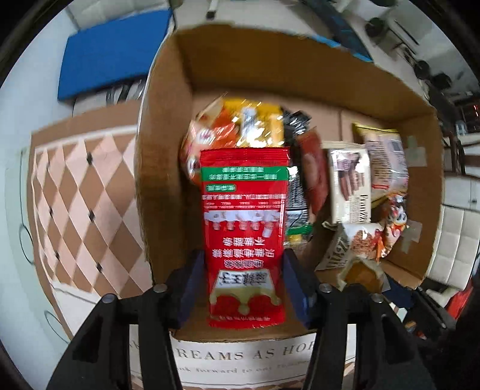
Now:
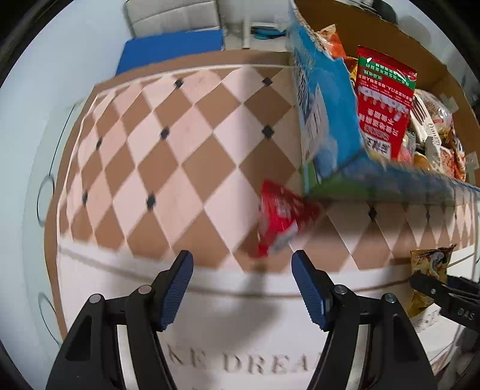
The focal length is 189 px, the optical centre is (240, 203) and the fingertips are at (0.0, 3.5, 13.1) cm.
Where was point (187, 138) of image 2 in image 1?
[107, 224]
